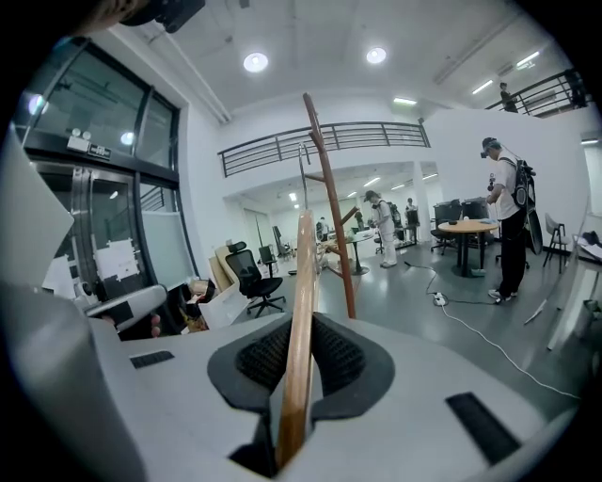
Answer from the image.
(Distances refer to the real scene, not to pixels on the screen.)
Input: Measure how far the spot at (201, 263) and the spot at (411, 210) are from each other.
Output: 6.29 meters
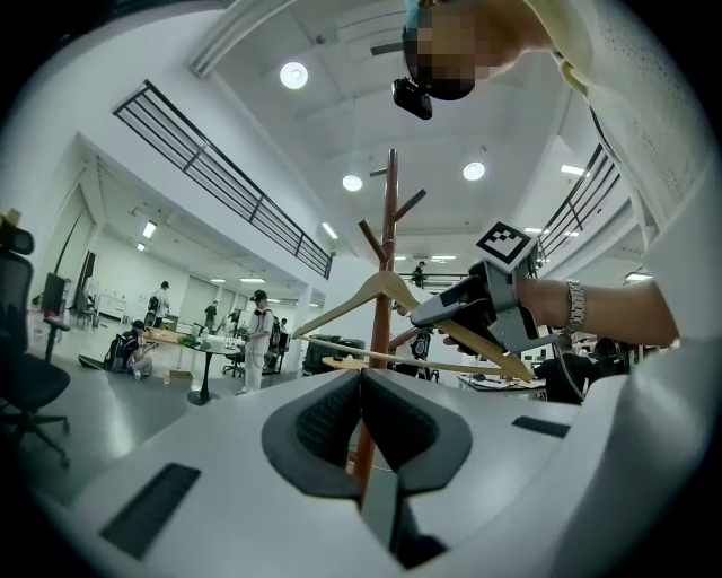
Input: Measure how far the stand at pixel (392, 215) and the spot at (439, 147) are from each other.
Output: 5.35 meters
